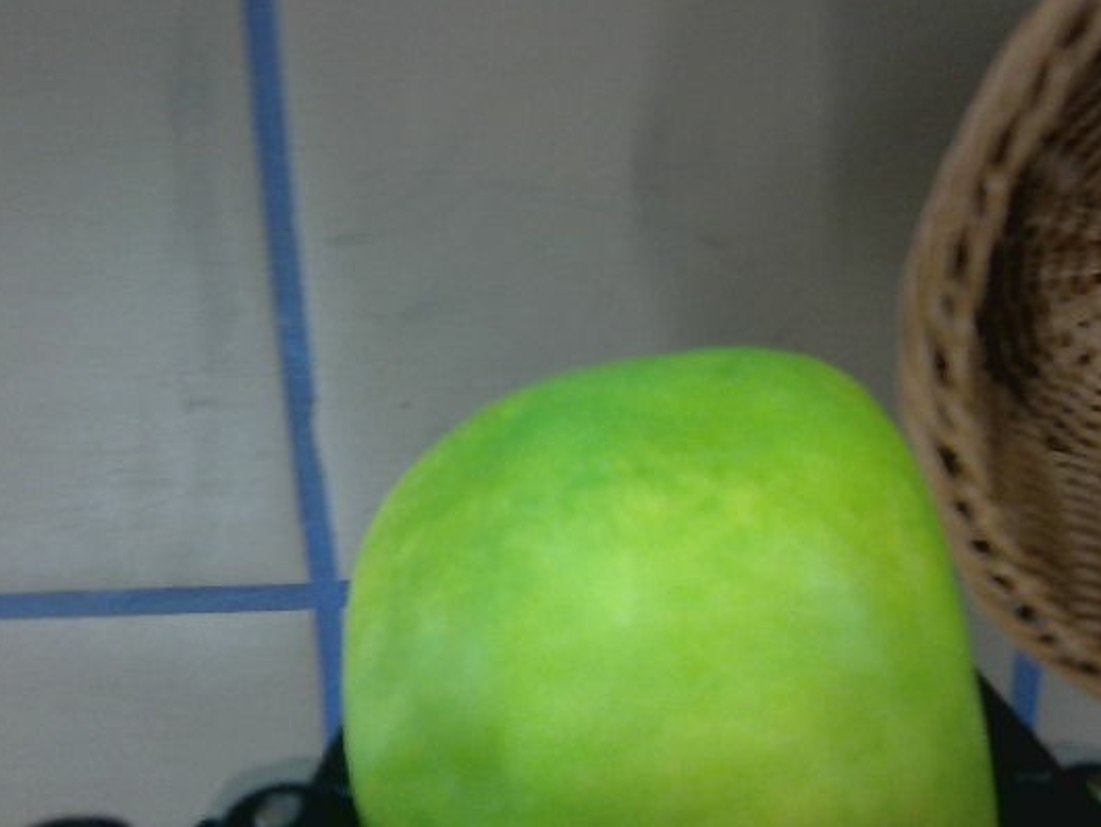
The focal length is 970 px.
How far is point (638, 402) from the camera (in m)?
0.14
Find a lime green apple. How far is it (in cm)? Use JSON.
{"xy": [655, 597], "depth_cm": 11.0}
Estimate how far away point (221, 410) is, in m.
0.31
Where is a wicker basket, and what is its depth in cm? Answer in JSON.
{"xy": [1079, 291], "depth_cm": 28.1}
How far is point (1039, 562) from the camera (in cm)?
25.5
